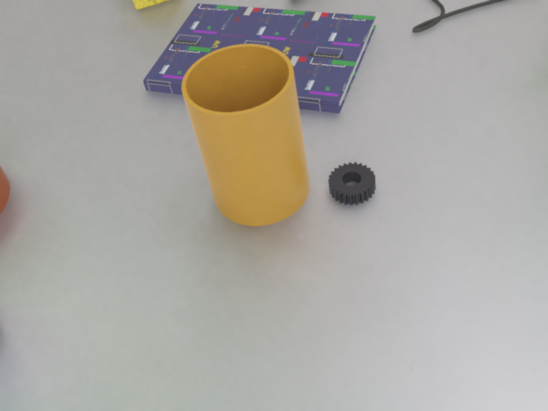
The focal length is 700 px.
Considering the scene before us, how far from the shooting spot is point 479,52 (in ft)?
2.117

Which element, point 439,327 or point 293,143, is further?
point 293,143

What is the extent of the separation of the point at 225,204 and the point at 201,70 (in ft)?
0.336

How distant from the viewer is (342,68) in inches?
25.15

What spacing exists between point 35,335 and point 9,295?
1.88 inches

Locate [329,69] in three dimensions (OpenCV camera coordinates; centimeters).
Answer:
(5.1, -12.5, 64.0)

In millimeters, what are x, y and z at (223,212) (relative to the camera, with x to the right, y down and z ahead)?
(-40, 6, 549)

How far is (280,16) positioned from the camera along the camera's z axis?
2.327ft

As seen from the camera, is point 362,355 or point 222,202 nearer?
point 362,355

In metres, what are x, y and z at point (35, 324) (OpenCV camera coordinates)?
(-0.174, 0.086, 0.507)

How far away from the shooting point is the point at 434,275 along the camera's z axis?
487 mm

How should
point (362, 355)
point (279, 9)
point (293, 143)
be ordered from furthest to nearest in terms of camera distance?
point (279, 9) → point (293, 143) → point (362, 355)

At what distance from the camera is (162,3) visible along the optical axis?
0.781 m

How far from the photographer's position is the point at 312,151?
0.588 meters

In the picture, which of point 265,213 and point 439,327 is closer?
point 439,327

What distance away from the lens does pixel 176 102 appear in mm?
658

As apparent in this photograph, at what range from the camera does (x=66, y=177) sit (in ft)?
2.001

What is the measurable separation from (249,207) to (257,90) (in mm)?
91

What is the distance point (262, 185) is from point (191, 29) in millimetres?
277

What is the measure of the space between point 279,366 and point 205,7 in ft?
1.413

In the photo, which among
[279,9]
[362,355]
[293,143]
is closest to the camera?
[362,355]

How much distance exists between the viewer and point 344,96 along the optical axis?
62.8cm

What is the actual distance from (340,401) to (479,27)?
408 millimetres
